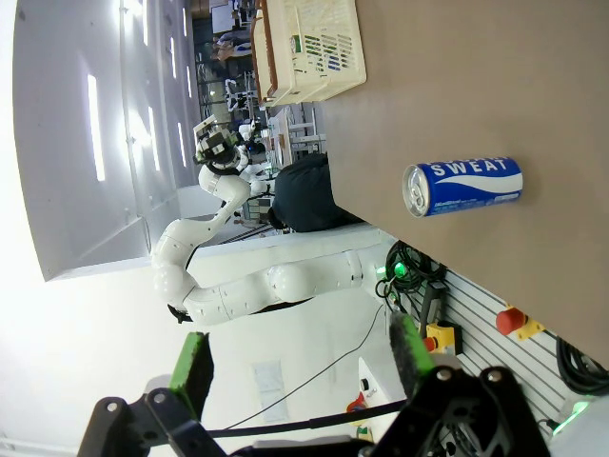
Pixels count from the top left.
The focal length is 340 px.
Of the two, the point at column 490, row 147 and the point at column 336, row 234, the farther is the point at column 336, row 234.
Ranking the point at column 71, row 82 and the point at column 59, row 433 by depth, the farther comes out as the point at column 71, row 82.
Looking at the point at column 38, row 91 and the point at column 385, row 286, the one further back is the point at column 38, row 91.
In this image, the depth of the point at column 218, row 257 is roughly 6 ft.
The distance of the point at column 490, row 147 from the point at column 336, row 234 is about 6 ft.
